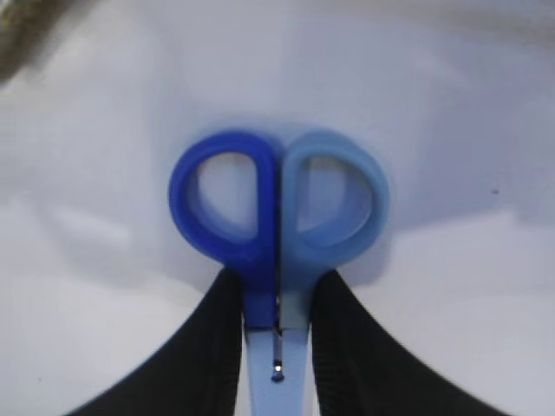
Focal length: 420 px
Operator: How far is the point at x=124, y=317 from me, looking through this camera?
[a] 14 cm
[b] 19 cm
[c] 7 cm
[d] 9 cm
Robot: a
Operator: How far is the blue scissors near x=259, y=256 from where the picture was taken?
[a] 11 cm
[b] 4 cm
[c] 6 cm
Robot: a
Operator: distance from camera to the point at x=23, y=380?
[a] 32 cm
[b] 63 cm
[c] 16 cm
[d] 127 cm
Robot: c
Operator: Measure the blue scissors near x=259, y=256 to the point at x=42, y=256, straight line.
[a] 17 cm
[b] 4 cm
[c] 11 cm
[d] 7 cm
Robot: d
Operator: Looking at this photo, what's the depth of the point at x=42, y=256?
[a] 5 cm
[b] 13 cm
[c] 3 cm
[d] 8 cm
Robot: b
